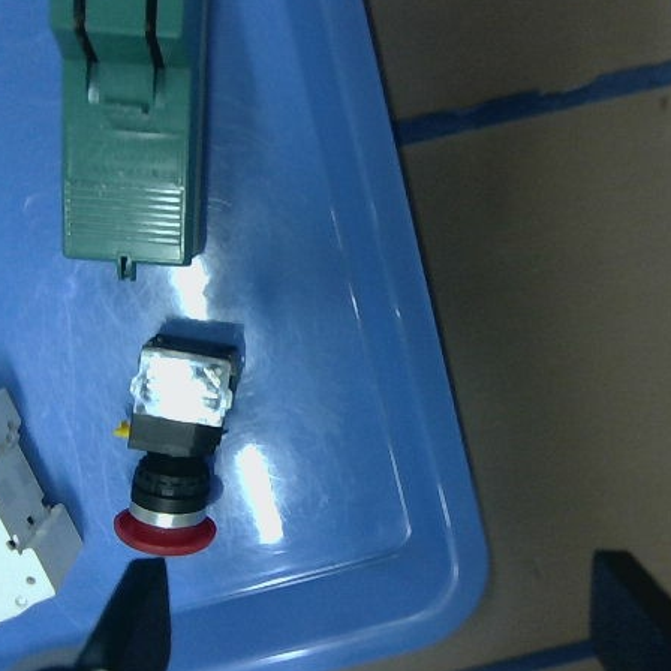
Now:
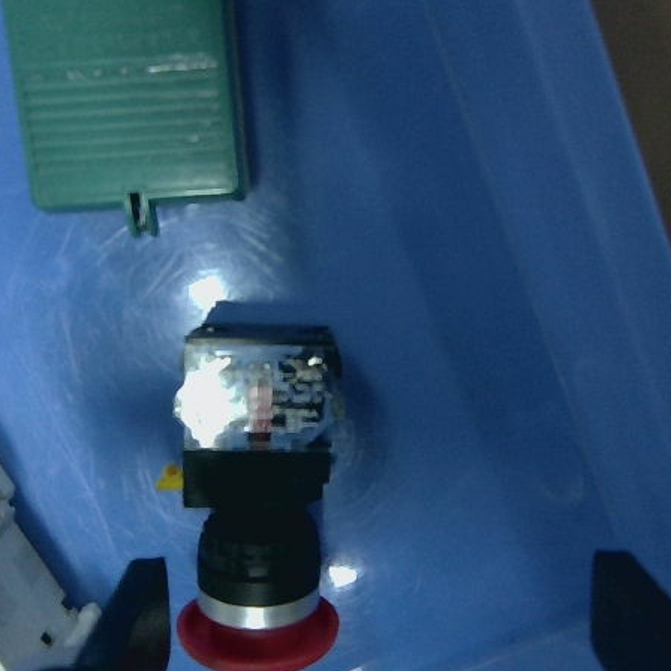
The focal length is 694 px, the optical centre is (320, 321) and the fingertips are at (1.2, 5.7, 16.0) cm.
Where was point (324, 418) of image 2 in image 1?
[220, 406]
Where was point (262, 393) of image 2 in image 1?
[186, 386]
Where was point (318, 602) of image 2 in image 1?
[204, 518]
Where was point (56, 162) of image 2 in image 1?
[79, 231]
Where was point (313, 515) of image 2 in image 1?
[207, 463]
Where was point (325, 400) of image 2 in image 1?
[222, 396]
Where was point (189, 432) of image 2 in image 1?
[138, 402]
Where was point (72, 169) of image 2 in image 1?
[89, 237]
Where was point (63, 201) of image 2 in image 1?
[81, 254]
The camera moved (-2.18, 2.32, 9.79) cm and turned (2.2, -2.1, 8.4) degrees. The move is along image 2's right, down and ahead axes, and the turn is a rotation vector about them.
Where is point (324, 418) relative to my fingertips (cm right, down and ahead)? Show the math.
Match in image 1: (220, 406)
Lens distortion: small
Corrected for the turn = (220, 406) rotated by (-2.2, 2.1, -8.4) degrees = (261, 445)
Disparity in x = 261 - 324 = -63 px
Pixels from centre = 261 - 320 = -59 px
Depth = (focal length × move right - pixels from centre × move ahead) / disparity = (694 × (-2.18) - (-59) × 9.79) / (-63) = (-1512.92 - (-577.61)) / (-63) = -935.31 / (-63) = 14.8 cm
Right of the camera = (x - centre x) × depth / focal length = (324 - 320) × 14.8 / 694 = 0.1 cm
Down from the camera = (y - centre y) × depth / focal length = (418 - 321) × 14.8 / 694 = 2.1 cm
From the fingertips = (right, down, depth) - fingertips = (0.1, 2.1, 14.8) - (1.2, 5.7, 16.0) = (-1.1, -3.6, -1.2) cm
Is that point where the fingertips would close? no
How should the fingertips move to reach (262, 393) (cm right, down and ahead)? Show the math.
Match in image 1: (186, 386)
Lens distortion: small
Corrected for the turn = (186, 386) rotated by (-2.2, 2.1, -8.4) degrees = (224, 429)
Disparity in x = 224 - 262 = -38 px
Pixels from centre = 224 - 320 = -96 px
Depth = (focal length × move right - pixels from centre × move ahead) / disparity = (694 × (-2.18) - (-96) × 9.79) / (-38) = (-1512.92 - (-939.84)) / (-38) = -573.08 / (-38) = 15.1 cm
Right of the camera = (x - centre x) × depth / focal length = (262 - 320) × 15.1 / 694 = -1.3 cm
Down from the camera = (y - centre y) × depth / focal length = (393 - 321) × 15.1 / 694 = 1.6 cm
From the fingertips = (right, down, depth) - fingertips = (-1.3, 1.6, 15.1) - (1.2, 5.7, 16.0) = (-2.5, -4.1, -0.9) cm
Is that point where the fingertips would close? no
